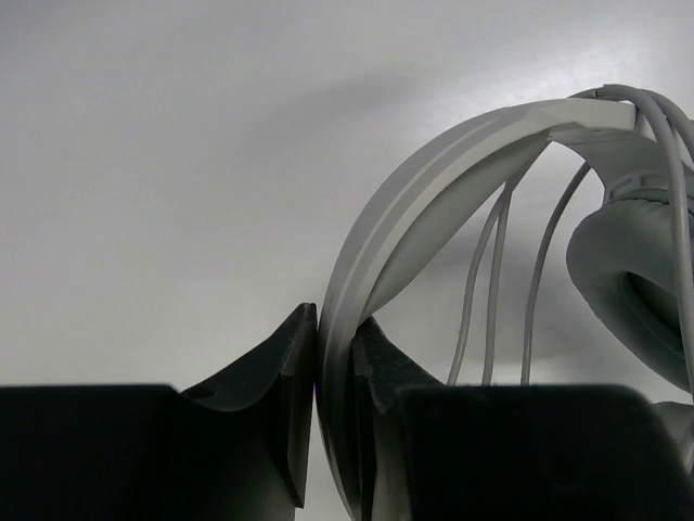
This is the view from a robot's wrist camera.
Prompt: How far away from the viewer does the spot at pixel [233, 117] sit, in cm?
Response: 31.0 centimetres

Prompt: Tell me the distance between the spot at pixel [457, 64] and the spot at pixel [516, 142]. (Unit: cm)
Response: 19.4 centimetres

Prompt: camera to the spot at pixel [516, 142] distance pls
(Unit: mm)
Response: 122 millimetres

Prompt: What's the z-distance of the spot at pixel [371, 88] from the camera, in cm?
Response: 29.5 centimetres

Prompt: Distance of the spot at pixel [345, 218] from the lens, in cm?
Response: 30.3 centimetres

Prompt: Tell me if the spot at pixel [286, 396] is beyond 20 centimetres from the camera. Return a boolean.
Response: false

